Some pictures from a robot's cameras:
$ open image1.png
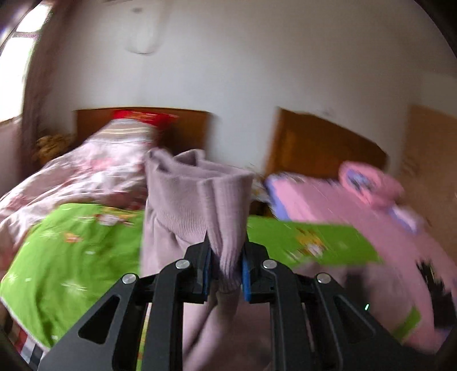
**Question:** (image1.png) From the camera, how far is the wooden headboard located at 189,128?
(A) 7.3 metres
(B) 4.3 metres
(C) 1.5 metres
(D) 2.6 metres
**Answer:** (C) 1.5 metres

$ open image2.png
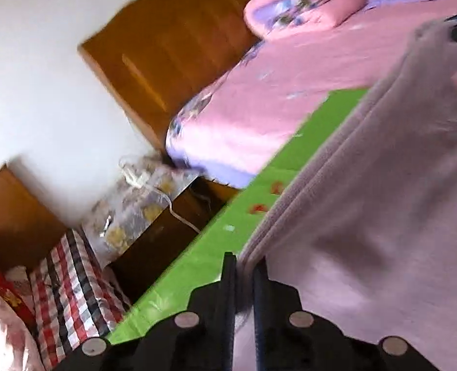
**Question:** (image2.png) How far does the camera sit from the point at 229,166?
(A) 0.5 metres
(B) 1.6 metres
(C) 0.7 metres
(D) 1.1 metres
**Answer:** (D) 1.1 metres

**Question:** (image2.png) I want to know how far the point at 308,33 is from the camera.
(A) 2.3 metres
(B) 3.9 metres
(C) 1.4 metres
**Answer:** (C) 1.4 metres

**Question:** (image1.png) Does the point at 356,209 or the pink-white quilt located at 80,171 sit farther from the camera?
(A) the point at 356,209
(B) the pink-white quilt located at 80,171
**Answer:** (A) the point at 356,209

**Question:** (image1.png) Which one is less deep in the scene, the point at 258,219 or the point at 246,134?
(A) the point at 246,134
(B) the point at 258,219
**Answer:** (B) the point at 258,219

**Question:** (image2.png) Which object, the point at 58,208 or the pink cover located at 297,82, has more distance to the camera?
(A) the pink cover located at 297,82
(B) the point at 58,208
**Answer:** (B) the point at 58,208

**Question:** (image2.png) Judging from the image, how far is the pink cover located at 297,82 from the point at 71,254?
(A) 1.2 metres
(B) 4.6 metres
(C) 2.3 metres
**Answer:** (A) 1.2 metres

